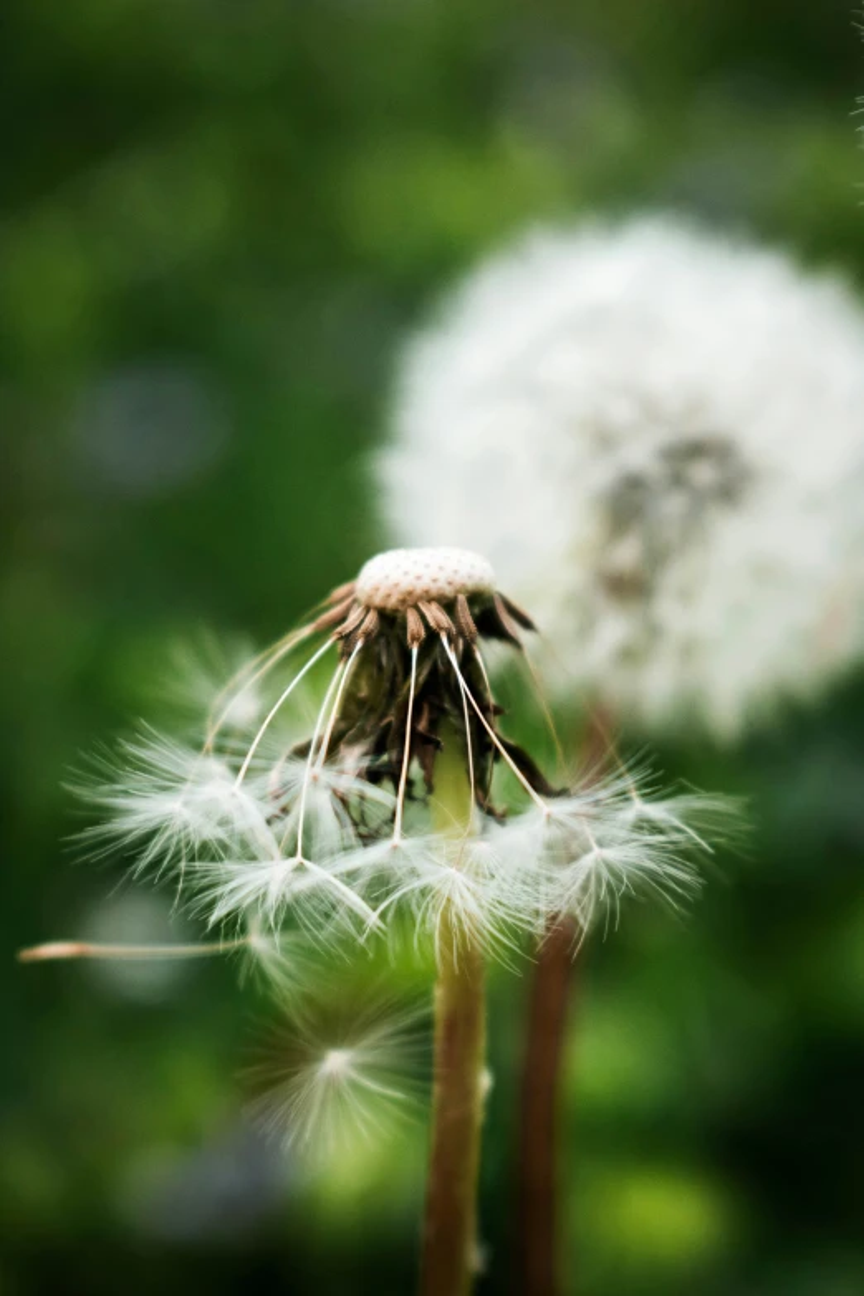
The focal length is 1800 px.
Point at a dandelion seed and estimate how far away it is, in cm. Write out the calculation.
Pixel: (340, 1073)
Edges: (257, 1119), (422, 1028)
Size in the image = sqrt((422 - 257)^2 + (1119 - 1028)^2) = 188 px
Real size ≈ 1.0 cm
Distance = focal length * real size / size in the image = 1800 * 1.0 / 188 = 9.6 cm
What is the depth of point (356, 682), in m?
0.09
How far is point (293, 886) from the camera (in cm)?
8.7
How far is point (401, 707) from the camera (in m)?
0.09
